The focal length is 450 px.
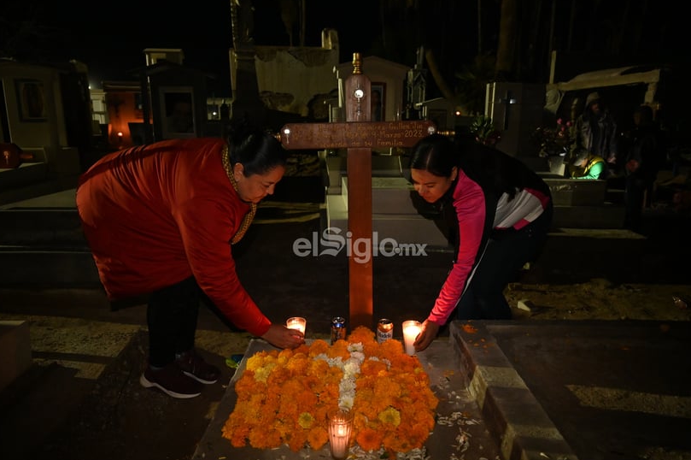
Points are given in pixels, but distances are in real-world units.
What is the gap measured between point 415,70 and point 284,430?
1432cm

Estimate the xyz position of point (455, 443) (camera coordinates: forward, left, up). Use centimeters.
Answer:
(224, -55, -107)

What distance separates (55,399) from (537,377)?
10.2ft

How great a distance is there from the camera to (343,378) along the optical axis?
2.61 metres

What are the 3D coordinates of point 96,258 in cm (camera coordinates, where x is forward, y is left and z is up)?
(278, 153, -18)

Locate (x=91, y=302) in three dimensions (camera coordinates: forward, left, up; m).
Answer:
(5.09, 2.86, -0.81)

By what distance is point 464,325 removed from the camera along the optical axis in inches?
117

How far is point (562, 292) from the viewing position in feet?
18.0

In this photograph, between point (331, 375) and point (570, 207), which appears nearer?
point (331, 375)

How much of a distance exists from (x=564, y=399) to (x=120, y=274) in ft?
9.22

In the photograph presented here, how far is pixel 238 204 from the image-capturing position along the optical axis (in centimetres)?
250

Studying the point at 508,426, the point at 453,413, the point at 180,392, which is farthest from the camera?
the point at 180,392

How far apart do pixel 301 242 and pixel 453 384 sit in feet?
15.3

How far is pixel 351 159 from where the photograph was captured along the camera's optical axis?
11.2 ft

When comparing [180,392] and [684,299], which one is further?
[684,299]

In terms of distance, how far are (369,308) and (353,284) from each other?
0.25 m

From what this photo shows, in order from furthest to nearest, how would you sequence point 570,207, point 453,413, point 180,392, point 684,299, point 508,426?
point 570,207
point 684,299
point 180,392
point 453,413
point 508,426

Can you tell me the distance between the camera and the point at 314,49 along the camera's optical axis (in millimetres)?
23160

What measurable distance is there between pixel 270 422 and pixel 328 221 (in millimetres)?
5147

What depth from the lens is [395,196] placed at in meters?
7.05

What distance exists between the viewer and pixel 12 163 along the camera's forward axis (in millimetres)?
9228

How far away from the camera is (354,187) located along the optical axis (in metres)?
3.44

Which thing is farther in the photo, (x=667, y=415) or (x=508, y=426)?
(x=667, y=415)
